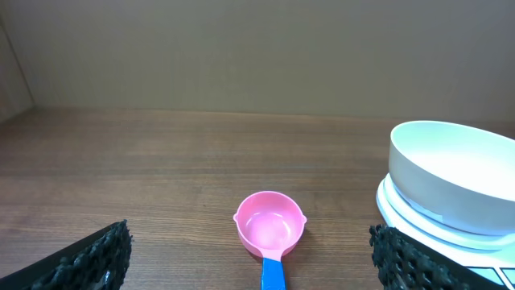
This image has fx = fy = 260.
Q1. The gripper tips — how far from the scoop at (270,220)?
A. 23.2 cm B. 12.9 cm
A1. A.

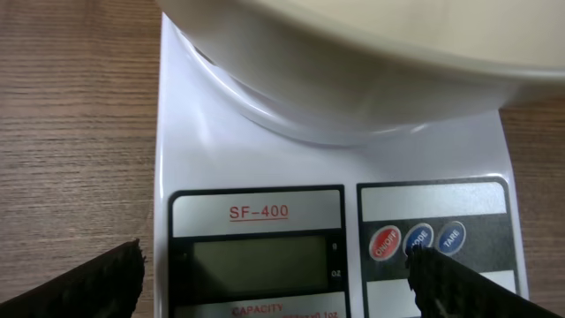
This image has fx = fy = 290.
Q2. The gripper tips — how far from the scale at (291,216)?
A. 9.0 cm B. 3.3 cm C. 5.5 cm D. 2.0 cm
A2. D.

